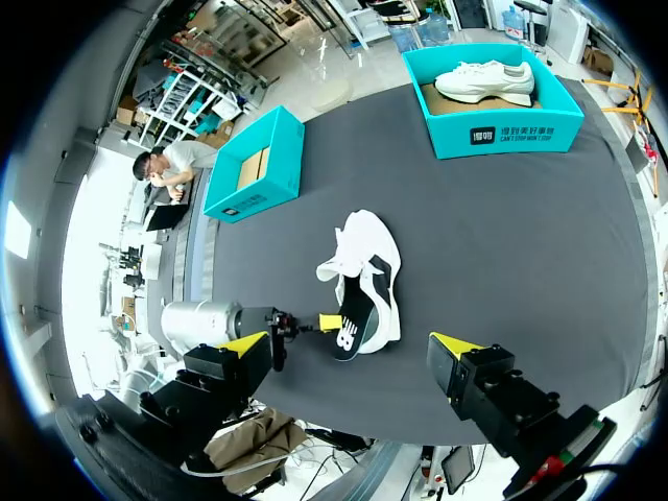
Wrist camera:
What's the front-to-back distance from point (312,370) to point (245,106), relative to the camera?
Depth difference is 2.005 metres.
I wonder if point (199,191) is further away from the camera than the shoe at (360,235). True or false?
true
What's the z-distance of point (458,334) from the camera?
Maybe 0.371 metres.
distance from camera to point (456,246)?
0.402 metres or so.
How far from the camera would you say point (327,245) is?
0.543 metres or so.
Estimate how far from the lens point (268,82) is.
I'd say 2.635 metres.
